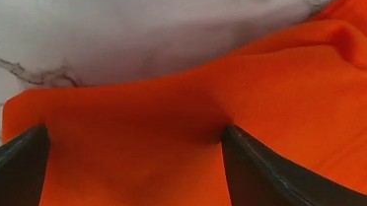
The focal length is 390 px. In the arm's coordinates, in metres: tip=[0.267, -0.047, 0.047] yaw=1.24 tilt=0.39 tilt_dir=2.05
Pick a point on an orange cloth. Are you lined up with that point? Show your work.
Orange cloth: at (157, 181)
Spot straight below the gripper: (133, 133)
Gap right in the picture ~ 0.007 m
Gap up in the picture ~ -0.021 m
Picture right, in the arm's axes = (cos(yaw), sin(yaw)) = (cos(1.24), sin(1.24)) = (0.325, 0.946)
Picture up, in the arm's axes = (-sin(yaw), cos(yaw)) = (-0.946, 0.325)
Move = gap right * picture right + gap up * picture up = 0.007 * (0.325, 0.946) + (-0.021) * (-0.946, 0.325) = (0.022, 0.000) m
Target = tip + move = (0.267, -0.047) + (0.022, 0.000) = (0.289, -0.047) m
Distance to move = sqrt(0.022**2 + 0.000**2) = 0.022 m
Lined up (within 0.02 m)? 0.022 >= 0.02, so no
